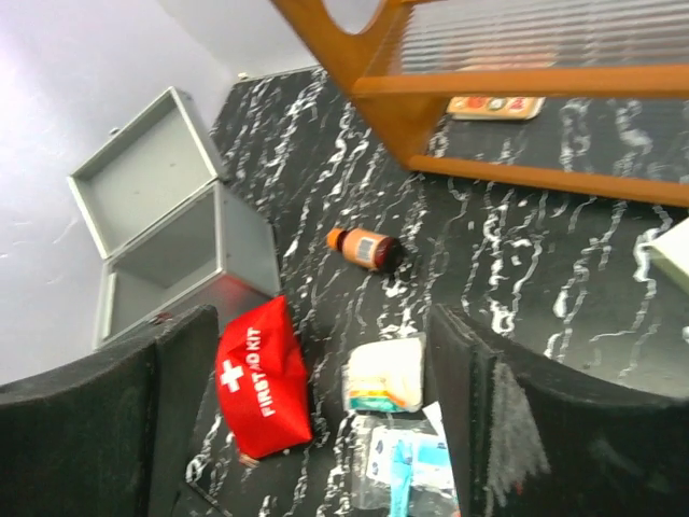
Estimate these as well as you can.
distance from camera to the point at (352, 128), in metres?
0.663 metres or so.
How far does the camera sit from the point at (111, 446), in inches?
Looks like 3.0 inches.
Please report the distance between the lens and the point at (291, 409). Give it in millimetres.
The point at (291, 409) sits about 457 millimetres away.
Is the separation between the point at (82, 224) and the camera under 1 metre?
Yep
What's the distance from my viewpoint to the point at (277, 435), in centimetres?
Close to 46.3 centimetres.
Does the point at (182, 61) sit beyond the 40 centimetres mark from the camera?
Yep
